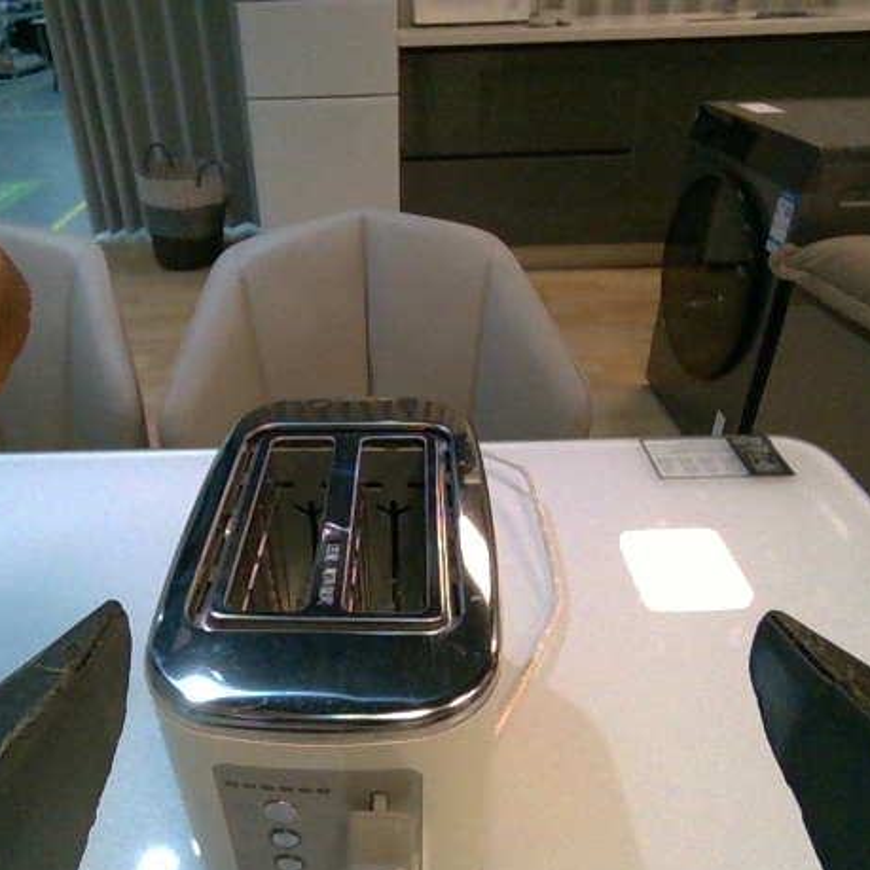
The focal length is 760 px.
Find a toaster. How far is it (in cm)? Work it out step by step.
Pixel: (330, 628)
Edges: (146, 653), (503, 653)
Size in the image = 503 - 146 = 357 px
Actual size ≈ 14.5 cm
Depth = focal length * actual size / size in the image = 760 * 14.5 / 357 = 30.9 cm
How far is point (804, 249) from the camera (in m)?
1.545
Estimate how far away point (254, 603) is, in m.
0.360
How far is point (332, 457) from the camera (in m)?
0.431
